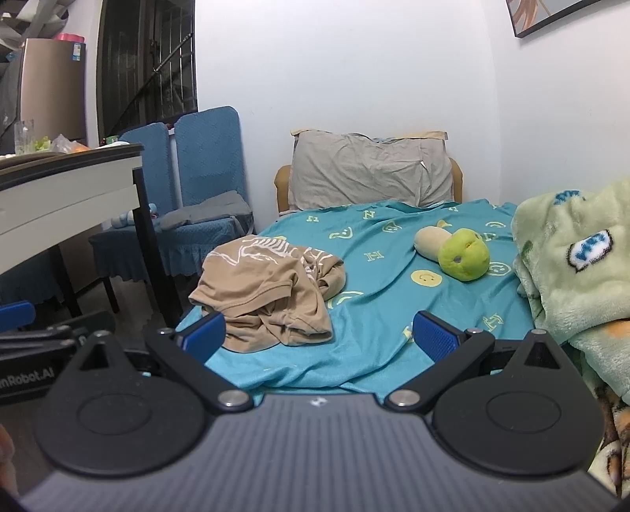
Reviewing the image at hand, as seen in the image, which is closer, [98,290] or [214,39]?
[214,39]

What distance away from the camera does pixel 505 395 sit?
0.165ft

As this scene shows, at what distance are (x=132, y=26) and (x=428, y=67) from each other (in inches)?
74.18

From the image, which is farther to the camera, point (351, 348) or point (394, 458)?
point (351, 348)

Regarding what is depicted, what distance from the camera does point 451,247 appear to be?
0.573 m

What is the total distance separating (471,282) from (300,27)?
52.45 inches

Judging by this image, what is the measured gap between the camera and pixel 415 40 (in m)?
1.091

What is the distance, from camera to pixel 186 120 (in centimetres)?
130.0

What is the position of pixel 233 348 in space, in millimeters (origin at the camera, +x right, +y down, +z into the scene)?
(-131, 156, 410)

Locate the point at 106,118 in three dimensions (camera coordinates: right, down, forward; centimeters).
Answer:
(-146.1, -85.6, 146.9)

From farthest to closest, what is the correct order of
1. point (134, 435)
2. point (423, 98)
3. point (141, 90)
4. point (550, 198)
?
point (141, 90), point (423, 98), point (550, 198), point (134, 435)

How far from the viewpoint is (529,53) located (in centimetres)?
74.9

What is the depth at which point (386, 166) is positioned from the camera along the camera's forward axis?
1.111 meters

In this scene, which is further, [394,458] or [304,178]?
[304,178]

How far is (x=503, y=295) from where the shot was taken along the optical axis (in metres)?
0.482

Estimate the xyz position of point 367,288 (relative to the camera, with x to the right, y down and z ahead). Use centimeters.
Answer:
(8.8, 8.3, 55.0)

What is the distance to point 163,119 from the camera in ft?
4.718

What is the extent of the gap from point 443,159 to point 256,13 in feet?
3.831

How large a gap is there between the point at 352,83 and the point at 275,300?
1131 mm

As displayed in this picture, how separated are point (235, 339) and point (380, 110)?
117.7 centimetres

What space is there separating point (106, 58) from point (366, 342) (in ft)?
7.535

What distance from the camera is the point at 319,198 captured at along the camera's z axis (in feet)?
3.757

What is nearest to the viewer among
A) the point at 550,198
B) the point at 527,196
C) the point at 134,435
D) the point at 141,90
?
the point at 134,435
